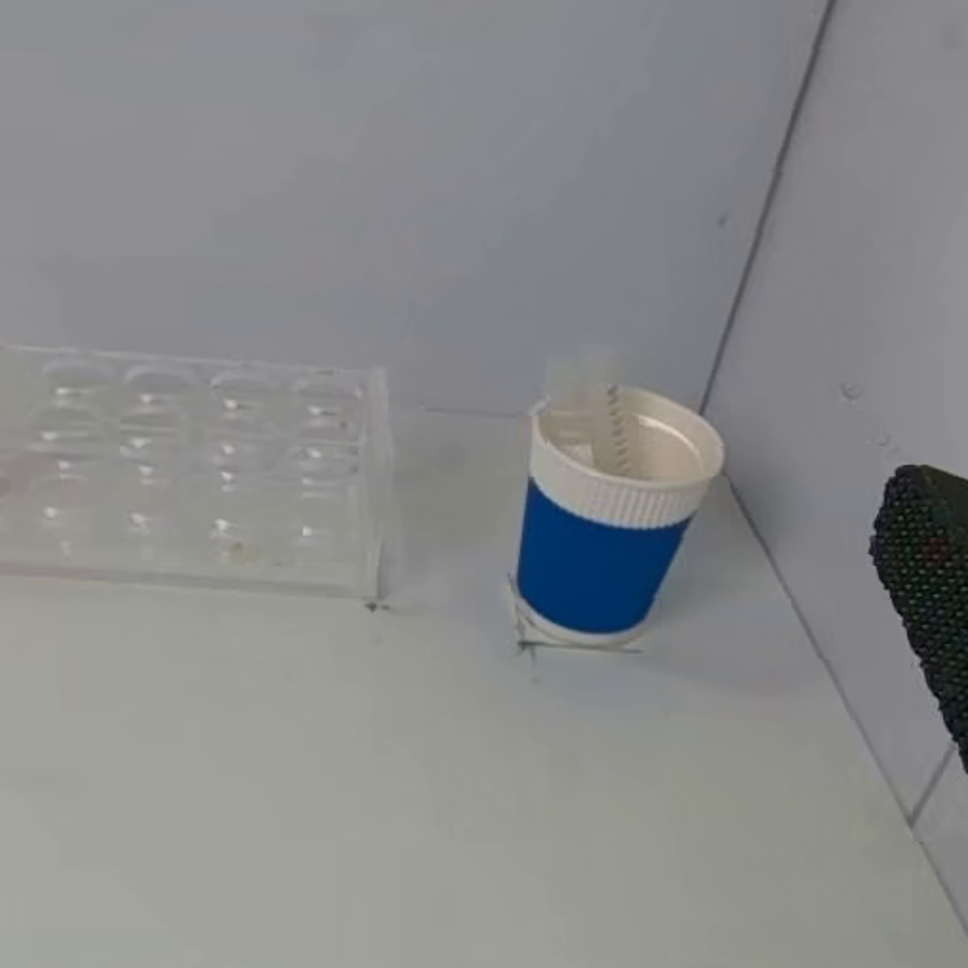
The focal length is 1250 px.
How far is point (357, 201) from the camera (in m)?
0.616
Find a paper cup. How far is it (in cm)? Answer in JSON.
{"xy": [603, 521], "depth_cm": 48.4}
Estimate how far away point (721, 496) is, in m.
0.633
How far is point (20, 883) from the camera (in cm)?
40.1
